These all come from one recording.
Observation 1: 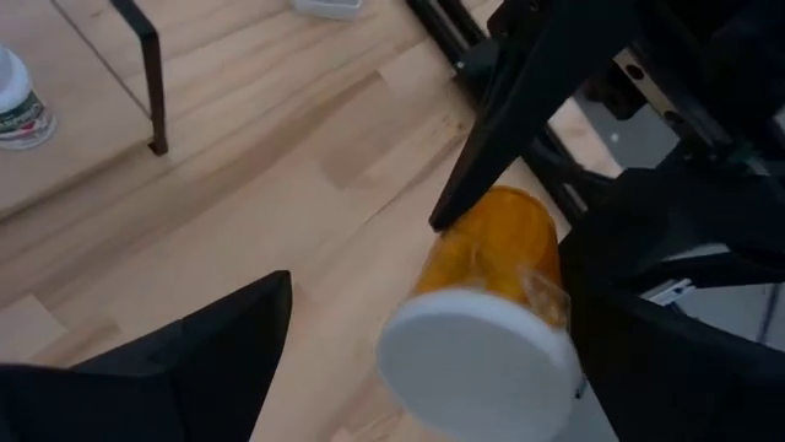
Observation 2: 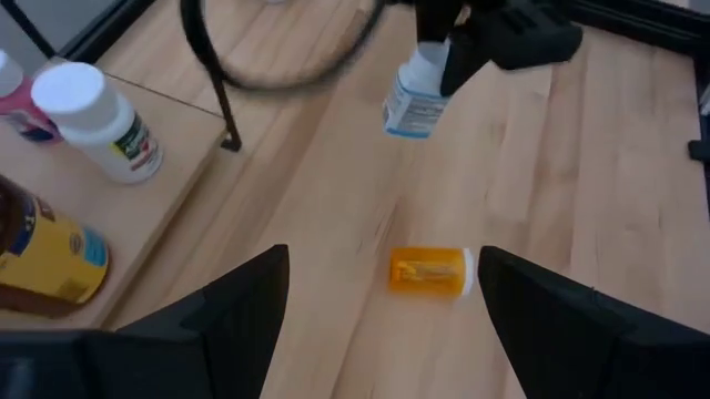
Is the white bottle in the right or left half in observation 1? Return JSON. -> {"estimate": "left"}
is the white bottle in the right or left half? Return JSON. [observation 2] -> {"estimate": "left"}
